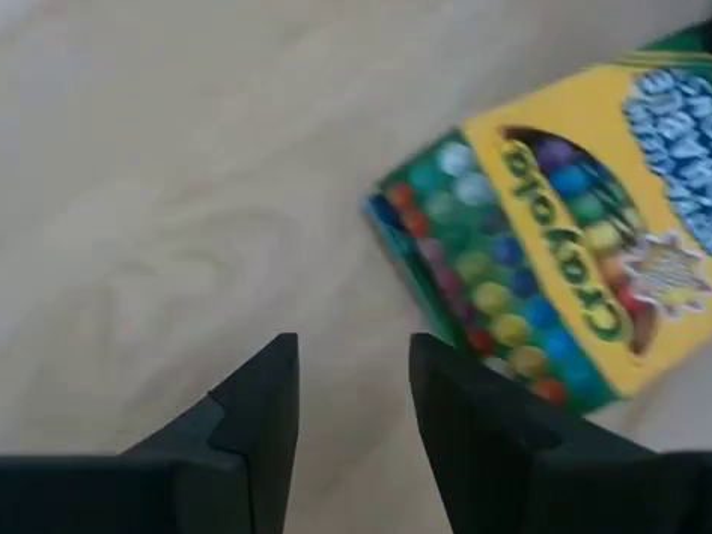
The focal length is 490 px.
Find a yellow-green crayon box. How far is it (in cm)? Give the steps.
Position in the image: (584, 220)
Edges: (540, 90), (693, 349)
Span in pixels = √((693 - 540)² + (349 - 90)²) = 301 px
Actual span ≈ 8.0 cm
Distance = focal length · actual span / span in pixels = 490 · 8.0 / 301 = 13.0 cm
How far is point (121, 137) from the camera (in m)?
0.13
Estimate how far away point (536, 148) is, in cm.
12.9
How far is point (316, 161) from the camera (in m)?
0.14
